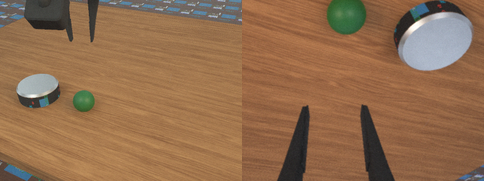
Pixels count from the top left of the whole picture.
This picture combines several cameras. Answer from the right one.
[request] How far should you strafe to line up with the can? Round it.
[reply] 0.11 m to the right
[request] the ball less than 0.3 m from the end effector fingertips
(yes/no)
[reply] Yes
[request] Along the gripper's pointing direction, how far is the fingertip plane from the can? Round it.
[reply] 0.12 m
